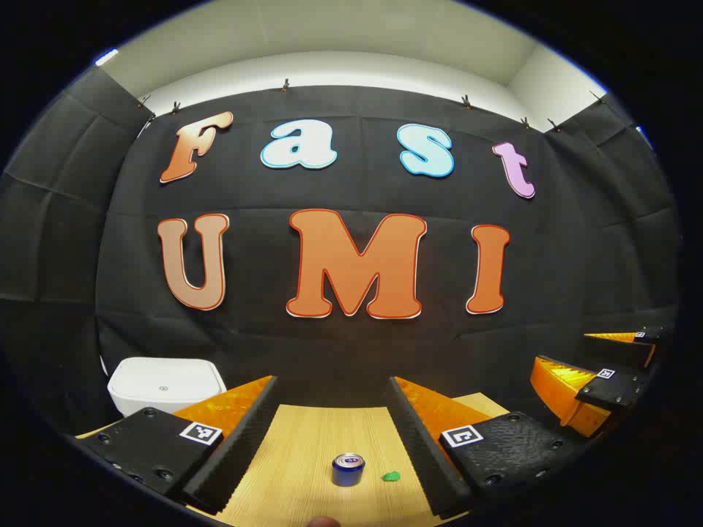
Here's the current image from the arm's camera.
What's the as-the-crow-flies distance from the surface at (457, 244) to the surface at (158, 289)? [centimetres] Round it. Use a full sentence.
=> The segment joining the surface at (457, 244) and the surface at (158, 289) has a length of 97 cm.
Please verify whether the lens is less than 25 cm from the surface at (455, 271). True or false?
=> False
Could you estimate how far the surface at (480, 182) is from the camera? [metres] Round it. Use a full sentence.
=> The range from the camera to the surface at (480, 182) is 0.63 m.
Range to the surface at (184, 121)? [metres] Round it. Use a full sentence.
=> In this image, the depth of the surface at (184, 121) is roughly 0.64 m.
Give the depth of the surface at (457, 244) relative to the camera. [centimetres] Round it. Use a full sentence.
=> The z-distance from the camera to the surface at (457, 244) is 62 cm.
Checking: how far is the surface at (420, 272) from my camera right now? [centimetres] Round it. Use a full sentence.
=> The surface at (420, 272) appears at a camera distance of 62 cm.
